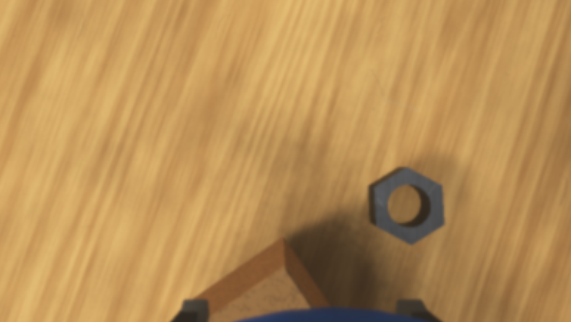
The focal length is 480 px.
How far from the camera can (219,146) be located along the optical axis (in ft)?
0.817

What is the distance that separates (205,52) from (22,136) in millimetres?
108

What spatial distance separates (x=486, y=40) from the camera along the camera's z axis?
251mm

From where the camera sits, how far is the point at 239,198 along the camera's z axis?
9.81 inches

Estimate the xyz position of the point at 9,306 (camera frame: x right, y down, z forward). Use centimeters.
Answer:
(-14.6, 7.6, 24.7)

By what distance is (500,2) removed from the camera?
9.89 inches

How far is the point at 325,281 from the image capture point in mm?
250

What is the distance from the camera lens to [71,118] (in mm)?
248

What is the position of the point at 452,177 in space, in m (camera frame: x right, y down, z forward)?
(0.084, 0.008, 0.251)

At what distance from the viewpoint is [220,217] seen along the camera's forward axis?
249 millimetres

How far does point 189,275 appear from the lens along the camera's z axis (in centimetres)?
24.9

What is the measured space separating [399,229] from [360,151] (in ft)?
0.143

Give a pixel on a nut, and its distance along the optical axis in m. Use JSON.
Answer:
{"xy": [425, 213], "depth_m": 0.239}
